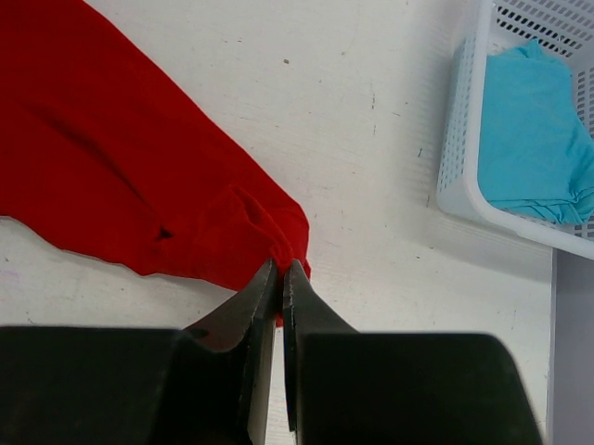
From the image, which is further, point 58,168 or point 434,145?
point 434,145

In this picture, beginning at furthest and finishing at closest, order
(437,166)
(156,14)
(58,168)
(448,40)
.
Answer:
1. (448,40)
2. (437,166)
3. (156,14)
4. (58,168)

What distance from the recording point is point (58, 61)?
0.332 metres

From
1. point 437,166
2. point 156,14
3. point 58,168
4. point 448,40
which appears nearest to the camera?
point 58,168

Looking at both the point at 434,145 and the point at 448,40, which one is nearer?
the point at 434,145

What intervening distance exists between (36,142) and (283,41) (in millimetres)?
274

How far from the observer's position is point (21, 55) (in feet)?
1.066

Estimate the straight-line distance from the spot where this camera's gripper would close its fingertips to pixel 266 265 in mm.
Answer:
15

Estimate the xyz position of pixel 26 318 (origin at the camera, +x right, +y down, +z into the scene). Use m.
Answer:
(-0.229, 0.077, 0.304)

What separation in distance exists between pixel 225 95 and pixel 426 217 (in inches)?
10.39

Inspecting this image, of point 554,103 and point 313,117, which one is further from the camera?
point 554,103

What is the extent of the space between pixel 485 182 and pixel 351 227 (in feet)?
0.573

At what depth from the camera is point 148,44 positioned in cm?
37.4

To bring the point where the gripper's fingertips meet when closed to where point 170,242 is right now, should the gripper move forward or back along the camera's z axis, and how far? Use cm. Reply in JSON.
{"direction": "forward", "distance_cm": 17.2}

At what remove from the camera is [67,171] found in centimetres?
31.8

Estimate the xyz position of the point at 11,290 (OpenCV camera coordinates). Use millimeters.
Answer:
(-242, 53, 305)

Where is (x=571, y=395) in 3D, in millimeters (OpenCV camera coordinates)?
(339, 207, 444)

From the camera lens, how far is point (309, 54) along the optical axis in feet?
1.381

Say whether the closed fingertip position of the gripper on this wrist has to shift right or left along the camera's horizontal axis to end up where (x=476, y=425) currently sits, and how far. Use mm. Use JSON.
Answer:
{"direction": "right", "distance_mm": 20}

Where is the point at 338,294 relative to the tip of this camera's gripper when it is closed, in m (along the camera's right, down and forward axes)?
(0.049, 0.052, 0.229)

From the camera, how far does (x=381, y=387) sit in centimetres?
3.0

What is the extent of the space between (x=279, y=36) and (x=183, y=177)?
0.208 m

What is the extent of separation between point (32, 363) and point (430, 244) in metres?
0.424

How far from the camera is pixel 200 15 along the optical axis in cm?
39.4

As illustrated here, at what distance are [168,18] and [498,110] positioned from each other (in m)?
0.404

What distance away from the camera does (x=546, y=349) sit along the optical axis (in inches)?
17.06

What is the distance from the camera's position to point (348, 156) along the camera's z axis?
1.346 ft
